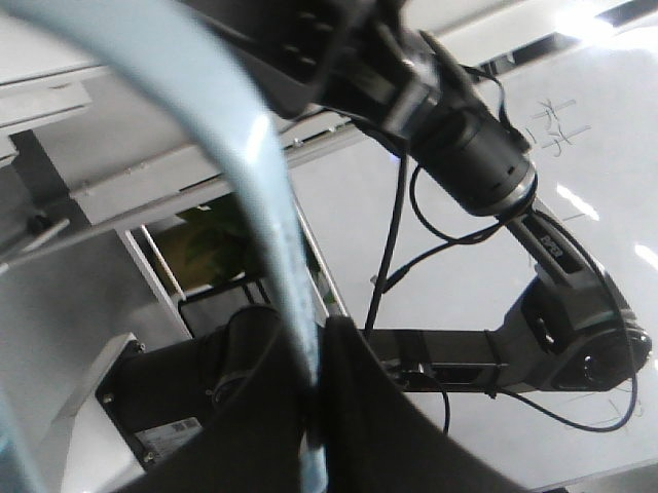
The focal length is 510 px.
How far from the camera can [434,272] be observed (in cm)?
118.9

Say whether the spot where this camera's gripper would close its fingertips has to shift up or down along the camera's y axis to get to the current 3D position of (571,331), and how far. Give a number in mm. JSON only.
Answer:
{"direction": "down", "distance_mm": 53}

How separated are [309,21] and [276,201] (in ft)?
0.49

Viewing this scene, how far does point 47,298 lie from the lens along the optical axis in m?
1.50

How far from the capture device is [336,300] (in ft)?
4.12

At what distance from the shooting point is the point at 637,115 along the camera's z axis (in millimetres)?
1037

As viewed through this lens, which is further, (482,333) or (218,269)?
(218,269)

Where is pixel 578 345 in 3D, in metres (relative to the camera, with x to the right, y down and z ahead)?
(0.202, 0.094, 0.397)

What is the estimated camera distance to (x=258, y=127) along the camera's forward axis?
0.08 metres

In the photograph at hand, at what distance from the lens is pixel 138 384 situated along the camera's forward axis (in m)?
0.44

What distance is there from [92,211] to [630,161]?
55.81 inches

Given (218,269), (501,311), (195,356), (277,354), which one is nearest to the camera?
(277,354)

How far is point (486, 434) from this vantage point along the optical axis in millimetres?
1328

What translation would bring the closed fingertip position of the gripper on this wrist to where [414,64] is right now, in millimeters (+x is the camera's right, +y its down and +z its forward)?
(57, -124, 177)

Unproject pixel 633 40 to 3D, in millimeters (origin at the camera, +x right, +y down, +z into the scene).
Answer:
(615, -359, 992)

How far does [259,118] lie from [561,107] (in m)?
1.11

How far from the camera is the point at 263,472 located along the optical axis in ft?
0.20

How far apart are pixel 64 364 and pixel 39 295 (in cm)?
21.0

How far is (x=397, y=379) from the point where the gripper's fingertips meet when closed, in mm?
354

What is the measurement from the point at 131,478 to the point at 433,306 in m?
0.90

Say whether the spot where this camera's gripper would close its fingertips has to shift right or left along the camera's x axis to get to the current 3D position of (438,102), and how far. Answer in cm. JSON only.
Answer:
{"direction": "right", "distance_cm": 7.7}

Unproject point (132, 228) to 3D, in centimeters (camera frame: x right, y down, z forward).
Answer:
(-44.1, 0.9, 121.2)

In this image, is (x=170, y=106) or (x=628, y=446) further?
(x=628, y=446)

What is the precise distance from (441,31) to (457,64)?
3.450 feet

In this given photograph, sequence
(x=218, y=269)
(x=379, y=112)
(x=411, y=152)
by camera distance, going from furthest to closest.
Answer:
(x=218, y=269) > (x=411, y=152) > (x=379, y=112)

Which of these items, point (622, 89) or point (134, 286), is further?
point (134, 286)

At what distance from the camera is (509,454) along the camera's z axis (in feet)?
4.40
